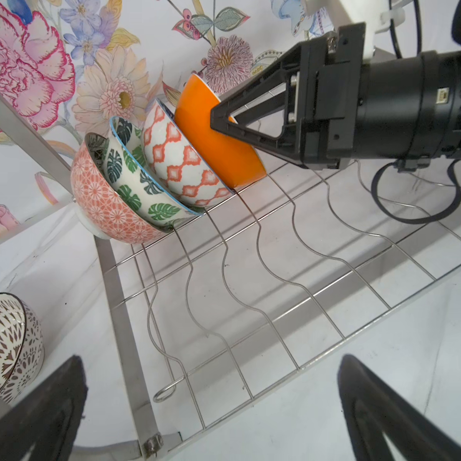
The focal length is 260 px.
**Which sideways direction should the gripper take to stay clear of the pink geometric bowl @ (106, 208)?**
right

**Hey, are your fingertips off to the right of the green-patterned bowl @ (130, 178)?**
yes

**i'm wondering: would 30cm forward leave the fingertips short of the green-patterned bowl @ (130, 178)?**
no

